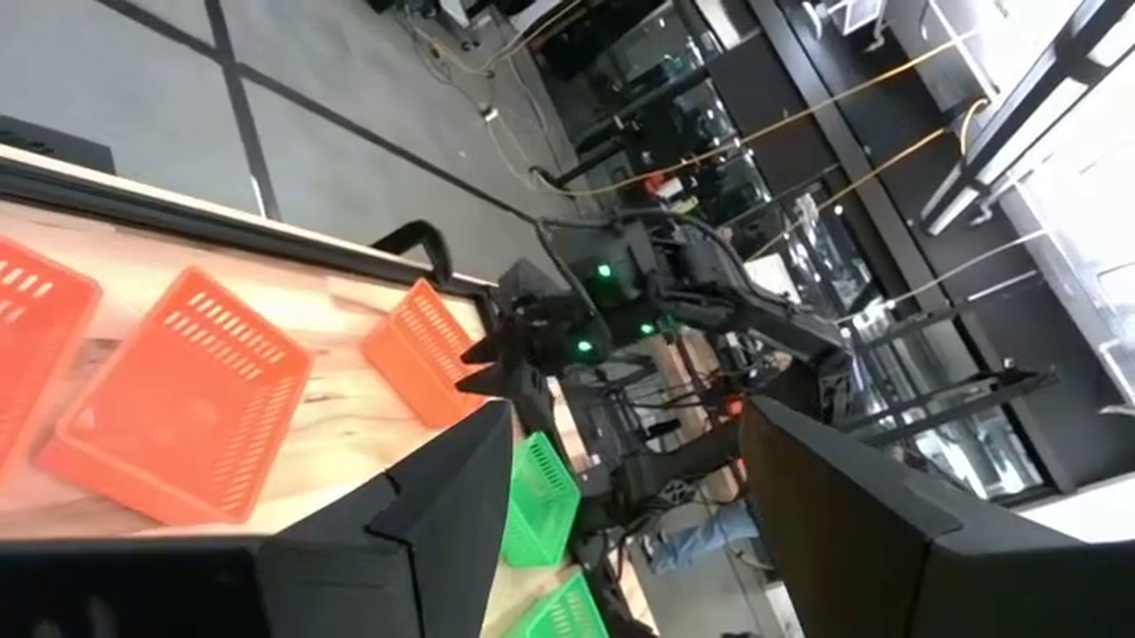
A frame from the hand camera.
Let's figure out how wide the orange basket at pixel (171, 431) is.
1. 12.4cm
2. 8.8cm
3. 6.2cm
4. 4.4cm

1

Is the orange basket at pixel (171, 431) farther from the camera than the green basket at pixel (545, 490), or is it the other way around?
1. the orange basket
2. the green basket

2

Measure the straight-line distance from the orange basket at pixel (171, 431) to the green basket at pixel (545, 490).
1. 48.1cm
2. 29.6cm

1

